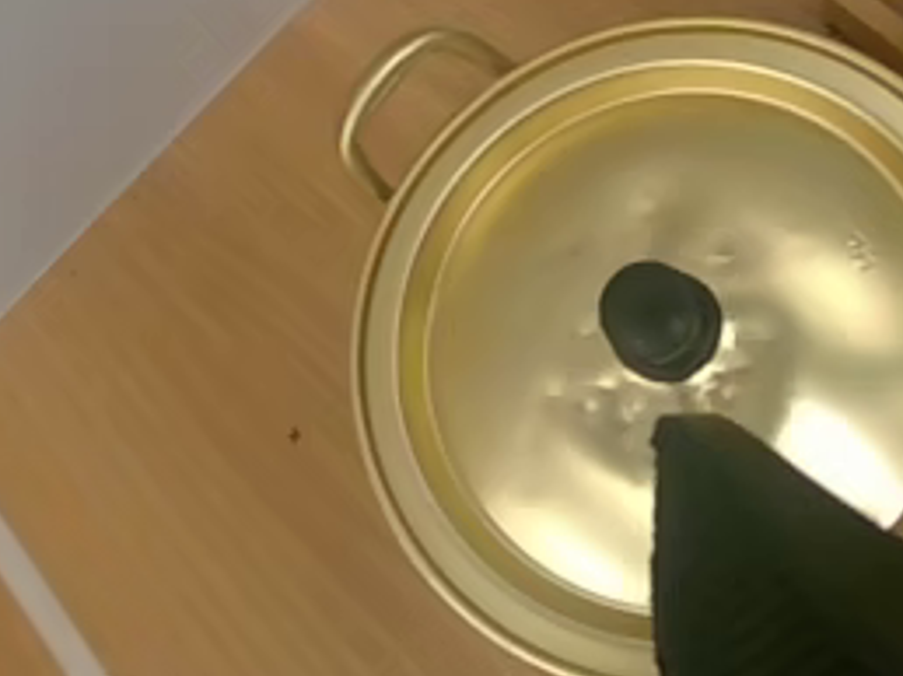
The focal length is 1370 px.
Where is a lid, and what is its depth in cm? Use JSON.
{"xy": [691, 215], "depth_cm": 34.9}
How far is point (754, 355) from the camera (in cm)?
33.2
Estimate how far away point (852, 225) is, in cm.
33.5
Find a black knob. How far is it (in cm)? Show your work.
Position in the image: (659, 313)
Opposite edges: (604, 294), (714, 349)
Size in pixels = √((714 - 604)² + (349 - 294)²) = 123 px
Real size ≈ 3.1 cm
Depth = focal length × real size / size in pixels = 1370 × 3.1 / 123 = 34.5 cm
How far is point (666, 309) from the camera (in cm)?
31.8
